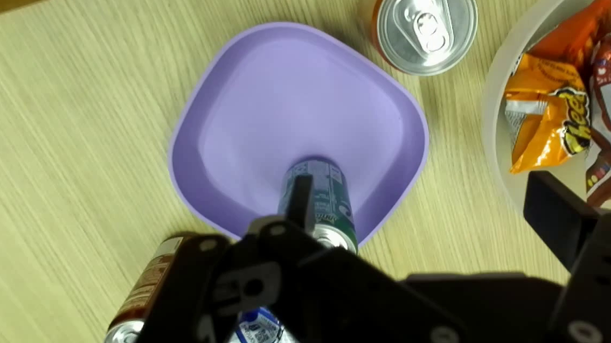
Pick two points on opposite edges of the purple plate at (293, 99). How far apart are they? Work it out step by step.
Physical size ≈ 18.5 cm
Edges: (198, 83), (394, 209)
Apparent size = √((394 - 198)² + (209 - 83)²) = 233 px
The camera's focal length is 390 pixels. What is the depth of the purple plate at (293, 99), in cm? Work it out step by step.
Depth = focal length × physical size / apparent size = 390 × 18.5 / 233 = 31.0 cm
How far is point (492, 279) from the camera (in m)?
0.093
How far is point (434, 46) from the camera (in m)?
0.214
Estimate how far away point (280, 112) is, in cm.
32.7
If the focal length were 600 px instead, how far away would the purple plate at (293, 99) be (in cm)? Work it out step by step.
Depth = focal length × physical size / apparent size = 600 × 18.5 / 233 = 47.6 cm
